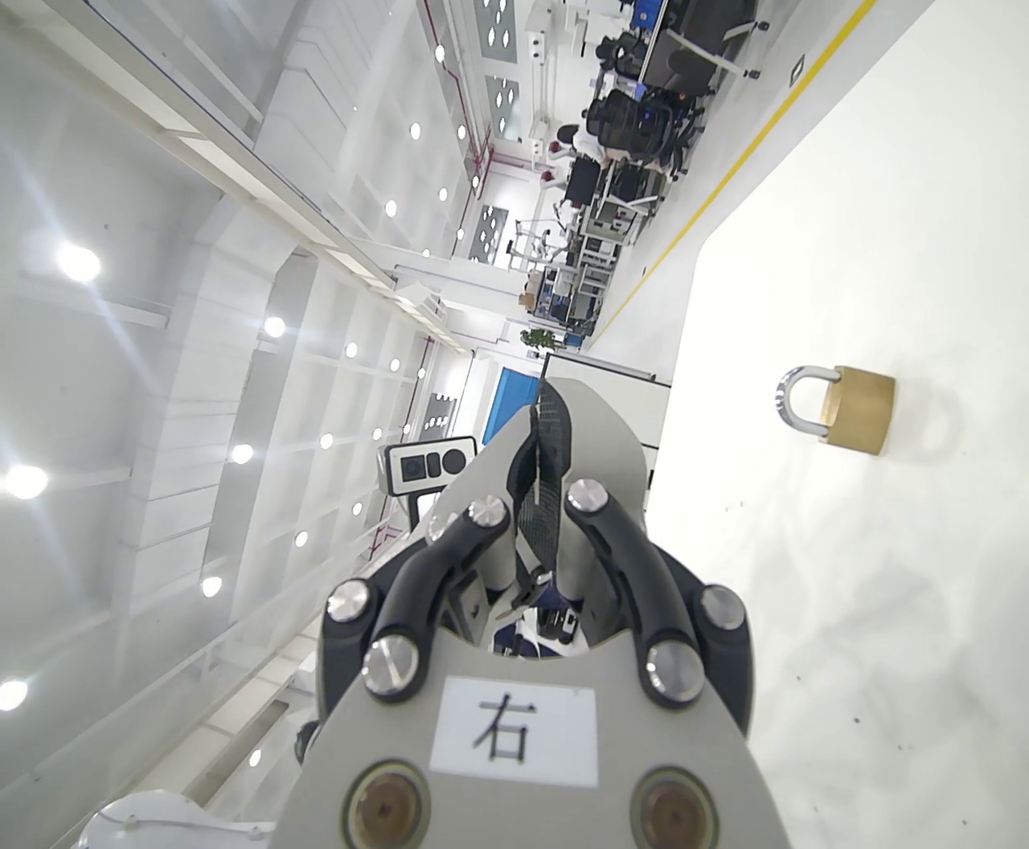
The brass padlock near 858,399 has a width of 4 centimeters.
The actual distance between the white label near 494,729 and the brass padlock near 858,399 is close to 24 centimeters.
Between the white label near 494,729 and the brass padlock near 858,399, the one more in the foreground is the white label.
The length of the white label near 494,729 is about 2 centimeters.
